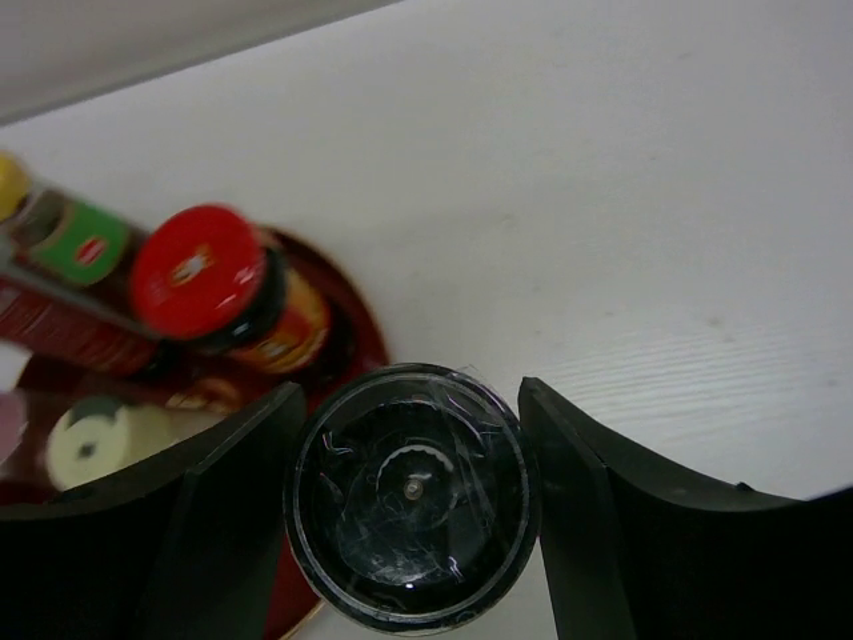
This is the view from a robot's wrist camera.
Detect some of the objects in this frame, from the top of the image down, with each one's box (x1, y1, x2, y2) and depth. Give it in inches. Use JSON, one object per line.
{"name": "green label bottle", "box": [28, 200, 131, 287], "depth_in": 9.7}
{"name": "jar with red lid", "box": [131, 205, 353, 385], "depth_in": 9.3}
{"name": "red round tray", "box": [0, 229, 389, 640], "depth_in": 11.9}
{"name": "red bottle", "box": [0, 276, 167, 377], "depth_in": 11.0}
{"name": "bottle with cream cap", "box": [44, 395, 221, 491], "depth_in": 10.0}

